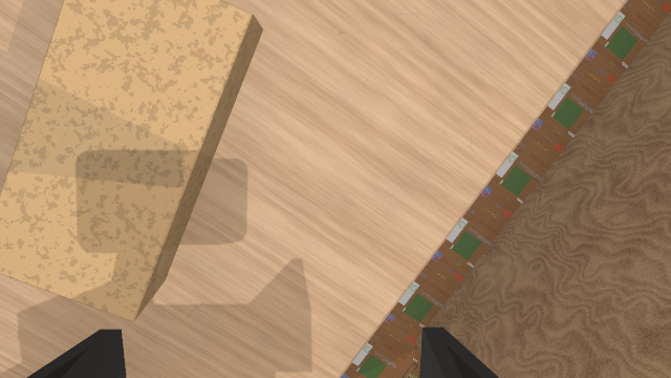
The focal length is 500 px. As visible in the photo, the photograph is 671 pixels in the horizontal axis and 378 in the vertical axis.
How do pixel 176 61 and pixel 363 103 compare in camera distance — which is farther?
pixel 363 103

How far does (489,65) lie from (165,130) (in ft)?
0.56

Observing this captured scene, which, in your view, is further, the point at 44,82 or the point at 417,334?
the point at 417,334

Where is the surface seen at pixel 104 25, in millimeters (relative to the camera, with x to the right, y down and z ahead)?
(-94, -66, 205)

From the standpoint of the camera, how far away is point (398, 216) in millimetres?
282

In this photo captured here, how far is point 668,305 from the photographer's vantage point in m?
0.57

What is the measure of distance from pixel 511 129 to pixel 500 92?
0.02m

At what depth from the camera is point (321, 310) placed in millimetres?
290

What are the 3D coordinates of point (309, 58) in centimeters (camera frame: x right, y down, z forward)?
(-1.3, -6.8, 26.4)

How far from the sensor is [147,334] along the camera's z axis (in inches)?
11.30

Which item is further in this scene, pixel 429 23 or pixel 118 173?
pixel 429 23

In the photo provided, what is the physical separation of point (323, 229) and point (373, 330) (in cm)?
6.8

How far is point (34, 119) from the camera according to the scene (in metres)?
0.21

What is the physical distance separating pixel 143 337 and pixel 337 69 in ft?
0.61

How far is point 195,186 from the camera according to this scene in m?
0.25

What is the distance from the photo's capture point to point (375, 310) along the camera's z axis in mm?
292

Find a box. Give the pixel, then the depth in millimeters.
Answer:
(120, 145), 214 millimeters

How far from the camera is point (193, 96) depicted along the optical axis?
0.21 metres
